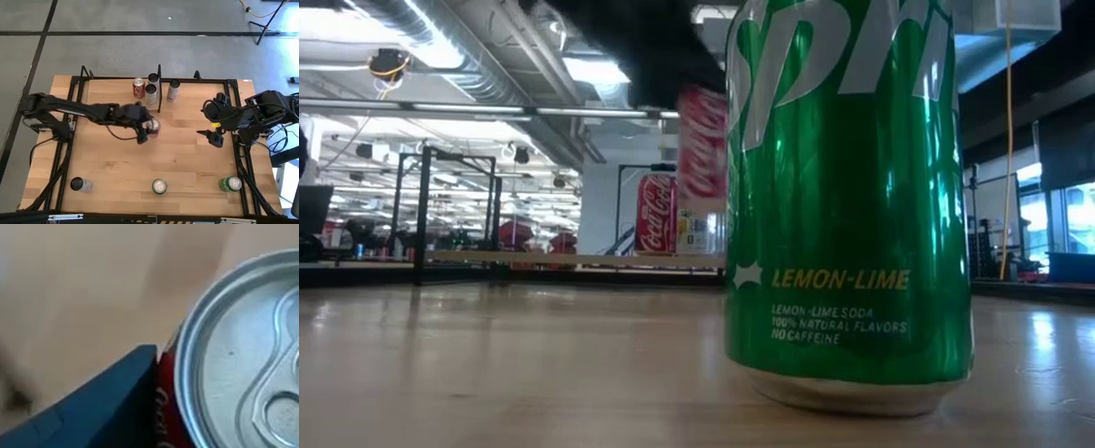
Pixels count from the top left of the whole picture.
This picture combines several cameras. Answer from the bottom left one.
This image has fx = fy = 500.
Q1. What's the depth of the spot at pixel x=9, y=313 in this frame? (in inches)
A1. It's 14.0 in away.

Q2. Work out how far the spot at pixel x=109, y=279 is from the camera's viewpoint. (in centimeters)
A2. Depth: 35.9 cm.

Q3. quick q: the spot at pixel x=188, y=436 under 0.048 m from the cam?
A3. no

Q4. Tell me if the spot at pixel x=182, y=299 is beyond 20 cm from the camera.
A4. yes

